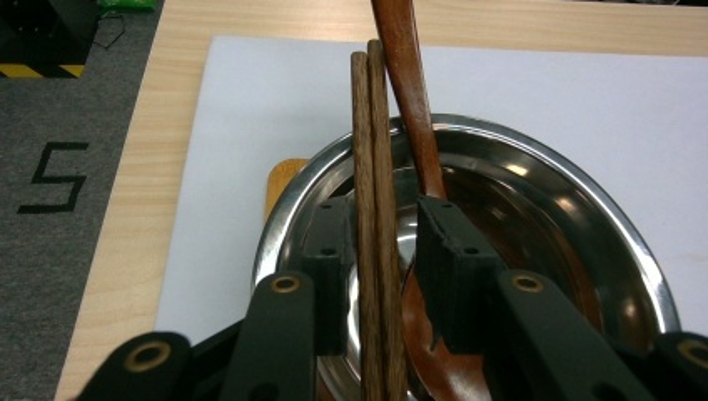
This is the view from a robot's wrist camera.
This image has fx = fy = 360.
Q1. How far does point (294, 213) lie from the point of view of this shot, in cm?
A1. Depth: 12.1 centimetres.

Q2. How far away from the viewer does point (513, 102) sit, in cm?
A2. 22.4 centimetres from the camera.

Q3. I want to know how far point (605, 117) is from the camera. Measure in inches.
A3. Approximately 8.8 inches.

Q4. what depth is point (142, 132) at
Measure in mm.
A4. 213 millimetres or so.

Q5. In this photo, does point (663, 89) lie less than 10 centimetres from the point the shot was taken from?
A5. no

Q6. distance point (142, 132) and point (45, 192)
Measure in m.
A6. Estimated: 0.887 metres.

